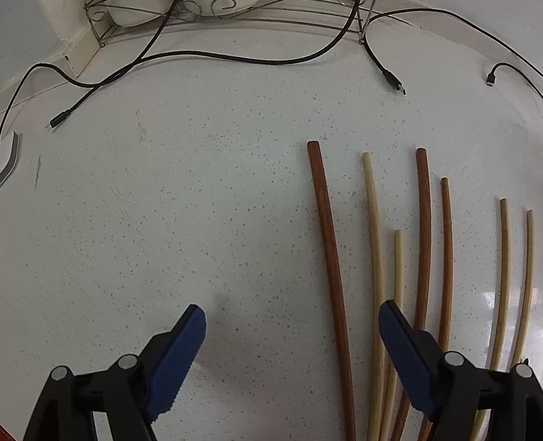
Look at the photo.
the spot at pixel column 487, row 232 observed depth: 153 mm
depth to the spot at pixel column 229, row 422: 120 mm
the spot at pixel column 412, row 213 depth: 158 mm
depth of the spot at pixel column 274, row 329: 138 mm
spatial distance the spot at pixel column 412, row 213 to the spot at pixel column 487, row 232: 72 mm
